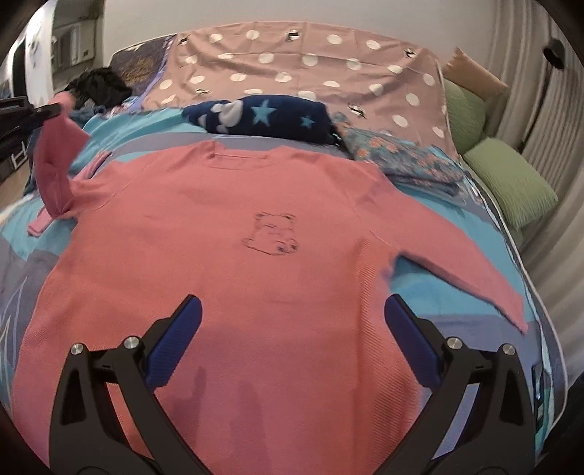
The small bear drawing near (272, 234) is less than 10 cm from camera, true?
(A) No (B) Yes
A
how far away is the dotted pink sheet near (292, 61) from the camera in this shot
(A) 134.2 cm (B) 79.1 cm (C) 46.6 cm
B
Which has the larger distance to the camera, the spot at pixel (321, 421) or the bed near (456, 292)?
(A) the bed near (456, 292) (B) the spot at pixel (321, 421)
A
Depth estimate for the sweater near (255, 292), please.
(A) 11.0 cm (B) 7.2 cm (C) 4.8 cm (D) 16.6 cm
D
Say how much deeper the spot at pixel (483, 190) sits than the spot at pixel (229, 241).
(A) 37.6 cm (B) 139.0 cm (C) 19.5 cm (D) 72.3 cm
A
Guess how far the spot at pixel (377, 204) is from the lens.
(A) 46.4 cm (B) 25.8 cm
B
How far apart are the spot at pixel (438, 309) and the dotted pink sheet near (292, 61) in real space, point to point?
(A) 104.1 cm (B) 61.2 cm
A
